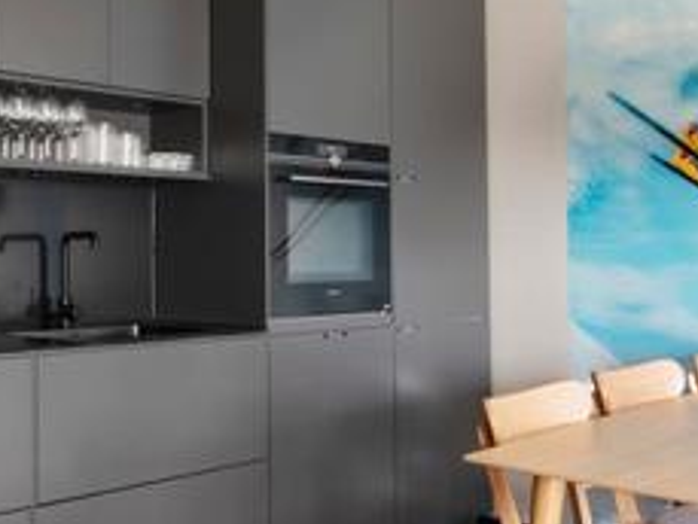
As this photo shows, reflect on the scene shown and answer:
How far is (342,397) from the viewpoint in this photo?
11.7ft

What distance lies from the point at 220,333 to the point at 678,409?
1465mm

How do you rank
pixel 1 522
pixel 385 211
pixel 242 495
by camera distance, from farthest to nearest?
pixel 385 211
pixel 242 495
pixel 1 522

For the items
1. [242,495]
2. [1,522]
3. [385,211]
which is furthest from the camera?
[385,211]

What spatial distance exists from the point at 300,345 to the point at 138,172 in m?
0.82

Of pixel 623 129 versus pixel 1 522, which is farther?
pixel 623 129

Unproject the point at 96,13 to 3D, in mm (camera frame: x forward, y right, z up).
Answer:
(3124, -826, 812)

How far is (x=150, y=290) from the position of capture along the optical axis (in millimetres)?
3738

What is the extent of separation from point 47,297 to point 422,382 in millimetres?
1488

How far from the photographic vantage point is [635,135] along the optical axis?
150 inches

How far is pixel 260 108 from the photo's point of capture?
11.0 ft

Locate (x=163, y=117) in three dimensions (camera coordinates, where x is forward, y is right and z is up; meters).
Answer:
(3.63, -0.70, 0.55)

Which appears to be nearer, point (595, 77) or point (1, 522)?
point (1, 522)

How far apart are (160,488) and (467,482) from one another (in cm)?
157

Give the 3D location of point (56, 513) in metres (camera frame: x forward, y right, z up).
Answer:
(2.72, -0.82, -0.70)

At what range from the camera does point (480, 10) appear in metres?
4.27

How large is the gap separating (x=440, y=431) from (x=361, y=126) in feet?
4.20

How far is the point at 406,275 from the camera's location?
386 centimetres

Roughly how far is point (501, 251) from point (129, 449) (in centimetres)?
199

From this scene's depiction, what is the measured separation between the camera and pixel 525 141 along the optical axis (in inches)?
164

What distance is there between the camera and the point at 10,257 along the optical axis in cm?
333

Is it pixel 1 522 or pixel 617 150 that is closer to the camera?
pixel 1 522

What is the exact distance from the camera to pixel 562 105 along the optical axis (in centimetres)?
402
